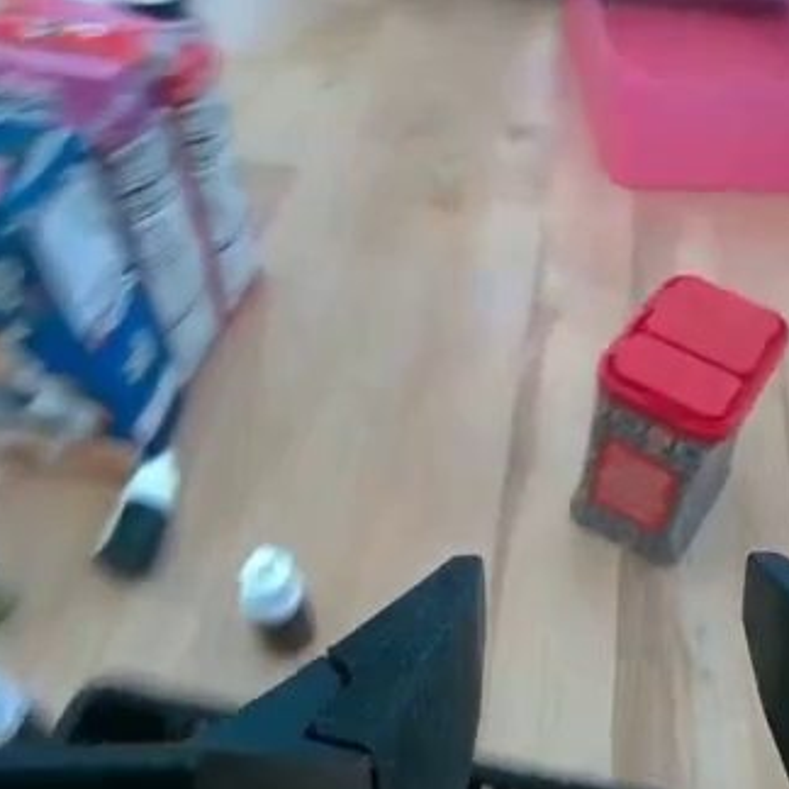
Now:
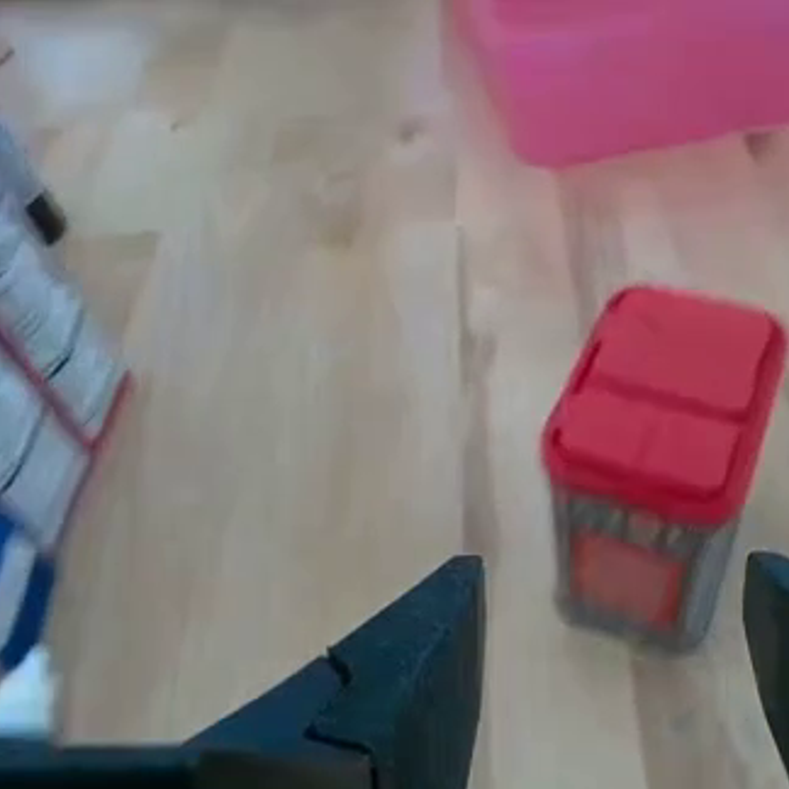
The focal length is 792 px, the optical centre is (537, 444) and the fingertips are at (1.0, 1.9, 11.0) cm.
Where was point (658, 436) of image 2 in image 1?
[683, 375]
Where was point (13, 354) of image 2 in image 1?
[202, 226]
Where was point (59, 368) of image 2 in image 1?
[224, 248]
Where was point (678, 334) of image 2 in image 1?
[711, 313]
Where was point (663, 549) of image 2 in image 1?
[669, 458]
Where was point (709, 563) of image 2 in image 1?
[699, 481]
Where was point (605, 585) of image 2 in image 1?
[616, 489]
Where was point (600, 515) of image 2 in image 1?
[628, 425]
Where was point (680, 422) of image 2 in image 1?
[700, 368]
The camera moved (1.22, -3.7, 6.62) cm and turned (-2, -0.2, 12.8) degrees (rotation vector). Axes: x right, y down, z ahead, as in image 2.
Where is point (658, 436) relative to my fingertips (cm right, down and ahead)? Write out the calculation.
Same point in image 1: (683, 375)
Lens distortion: small
Without the rotation = (683, 375) rotated by (2, 0.2, -12.8) degrees = (664, 316)
Parallax in y = 316 − 436 = -120 px
Pixels from centre = 316 − 444 = -128 px
Depth = (focal length × move down − pixels from centre × move ahead) ÷ parallax = (792 × (-3.7) − (-128) × 6.62) ÷ (-120) = (-2930.4 − (-847.36)) ÷ (-120) = -2083.04 ÷ (-120) = 17.4 cm
Right of the camera = (x − centre x) × depth ÷ focal length = (658 − 537) × 17.4 ÷ 792 = 2.7 cm
Down from the camera = (y − centre y) × depth ÷ focal length = (436 − 444) × 17.4 ÷ 792 = -0.2 cm
From the fingertips = (right, down, depth) − fingertips = (2.7, -0.2, 17.4) − (1.0, 1.9, 11.0) = (1.7, -2.1, 6.4) cm
If I closed now, would that point be between the fingertips? no
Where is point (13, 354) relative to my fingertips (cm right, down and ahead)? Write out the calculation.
Same point in image 1: (202, 226)
Lens distortion: small
Without the rotation = (202, 226) rotated by (2, 0.2, -12.8) degrees = (159, 277)
Parallax in x = 159 − 13 = 146 px
Pixels from centre = 159 − 537 = -378 px
Depth = (focal length × move right − pixels from centre × move ahead) ÷ parallax = (792 × 1.22 − (-378) × 6.62) ÷ 146 = (966.24 − (-2502.36)) ÷ 146 = 3468.6 ÷ 146 = 23.8 cm
Right of the camera ≈ -16.0 cm
Down from the camera ≈ -2.7 cm
From the fingertips = (right, down, depth) − fingertips = (-16.0, -2.7, 23.8) − (1.0, 1.9, 11.0) = (-17.0, -4.6, 12.8) cm
If I closed now, would that point be between the fingertips? no
